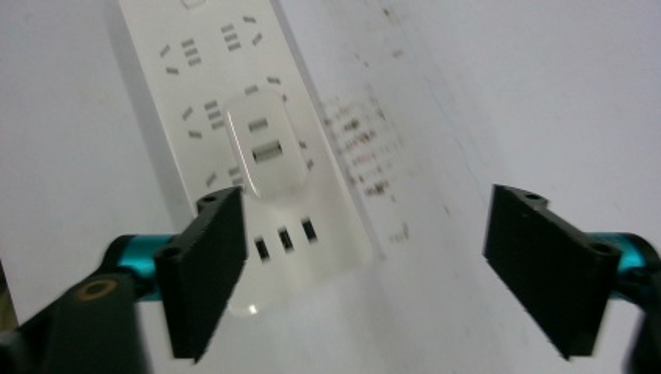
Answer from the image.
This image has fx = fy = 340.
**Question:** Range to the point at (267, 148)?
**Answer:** 19.5 centimetres

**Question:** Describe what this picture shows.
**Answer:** A long white plastic panel with rows of dark slots, which looks like a power strip, lies on a marked white surface between two black gripper fingers.

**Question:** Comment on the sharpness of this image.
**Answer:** The image is somewhat soft and blurry, including the gripper fingers.

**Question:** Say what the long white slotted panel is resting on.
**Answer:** It is resting on a white surface with dark smudges and marks.

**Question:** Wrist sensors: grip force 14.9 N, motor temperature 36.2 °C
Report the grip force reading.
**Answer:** 14.9 N

